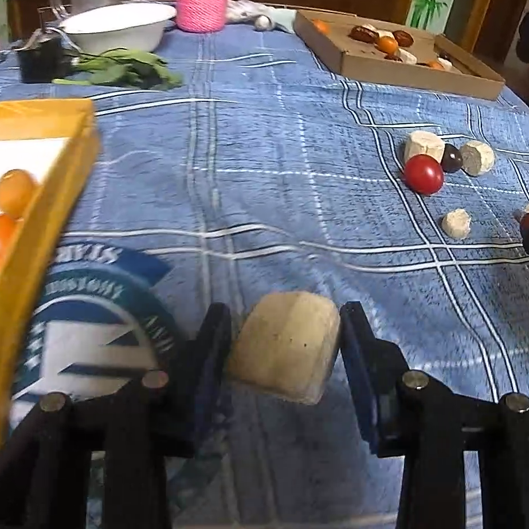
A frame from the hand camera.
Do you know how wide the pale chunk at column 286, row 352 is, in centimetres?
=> My estimate is 3.0 cm.
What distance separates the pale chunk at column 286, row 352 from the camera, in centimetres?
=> That's 9.6 cm.
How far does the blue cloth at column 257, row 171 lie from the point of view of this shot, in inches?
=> Somewhere near 9.8 in.
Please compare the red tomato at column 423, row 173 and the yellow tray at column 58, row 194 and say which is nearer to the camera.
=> I'd say the yellow tray.
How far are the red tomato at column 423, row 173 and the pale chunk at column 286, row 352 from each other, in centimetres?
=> Roughly 20.0 cm in a straight line.
